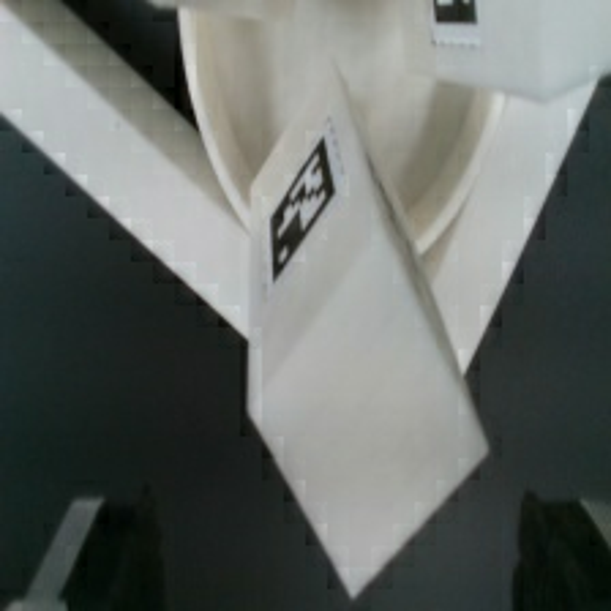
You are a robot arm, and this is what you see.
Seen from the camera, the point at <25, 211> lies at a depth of 0.18m.
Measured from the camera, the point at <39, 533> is 0.22m away.
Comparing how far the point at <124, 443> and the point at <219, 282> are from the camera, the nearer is the point at <219, 282>.
